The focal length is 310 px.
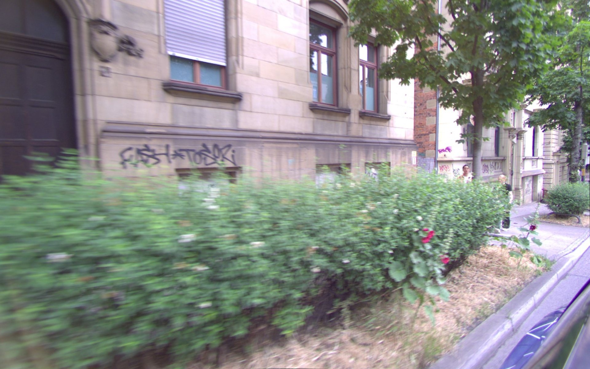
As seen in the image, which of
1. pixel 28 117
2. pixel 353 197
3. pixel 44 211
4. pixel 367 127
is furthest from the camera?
pixel 367 127

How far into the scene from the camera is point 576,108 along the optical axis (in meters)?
10.9

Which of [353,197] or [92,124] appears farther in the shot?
[92,124]

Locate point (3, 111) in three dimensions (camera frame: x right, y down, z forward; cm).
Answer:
(-344, -80, 364)

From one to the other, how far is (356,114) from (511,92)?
326 cm

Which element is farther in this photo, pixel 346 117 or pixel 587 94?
pixel 587 94

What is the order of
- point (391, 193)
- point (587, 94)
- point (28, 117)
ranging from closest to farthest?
point (391, 193) → point (28, 117) → point (587, 94)

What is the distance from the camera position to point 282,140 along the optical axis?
5.79 m

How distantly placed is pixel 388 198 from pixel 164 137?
3.29 m

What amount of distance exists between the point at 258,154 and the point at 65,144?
278cm

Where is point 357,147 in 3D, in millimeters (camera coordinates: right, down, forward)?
(1595, -770, 7281)

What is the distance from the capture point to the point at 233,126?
17.1 ft

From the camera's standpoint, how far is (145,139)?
4250 millimetres

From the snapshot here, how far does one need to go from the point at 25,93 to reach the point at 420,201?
4704 millimetres

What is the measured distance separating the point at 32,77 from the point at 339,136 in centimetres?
533

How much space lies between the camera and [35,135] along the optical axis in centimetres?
384

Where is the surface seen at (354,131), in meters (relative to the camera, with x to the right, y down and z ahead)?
(1.53, -1.15, 7.32)

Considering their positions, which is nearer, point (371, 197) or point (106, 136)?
point (371, 197)

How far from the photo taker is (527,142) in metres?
17.7

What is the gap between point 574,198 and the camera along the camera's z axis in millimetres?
9964

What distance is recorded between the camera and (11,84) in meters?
3.66

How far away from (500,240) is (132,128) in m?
7.69

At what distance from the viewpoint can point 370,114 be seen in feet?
25.0
